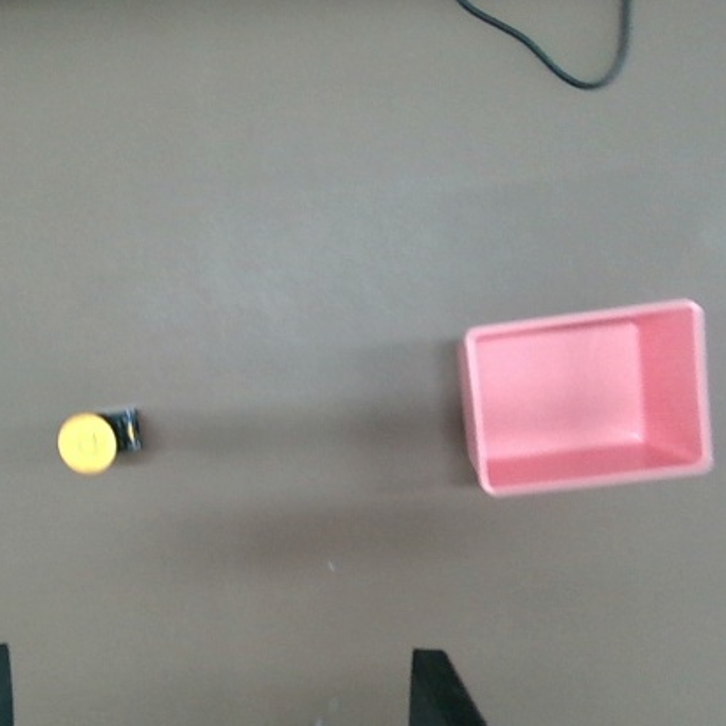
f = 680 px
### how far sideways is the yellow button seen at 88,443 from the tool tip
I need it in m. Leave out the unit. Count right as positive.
-0.103

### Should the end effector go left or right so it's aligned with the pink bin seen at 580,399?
right

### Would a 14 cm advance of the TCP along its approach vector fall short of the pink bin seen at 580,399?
Yep

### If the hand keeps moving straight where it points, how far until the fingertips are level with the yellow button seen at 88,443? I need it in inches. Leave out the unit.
11.6

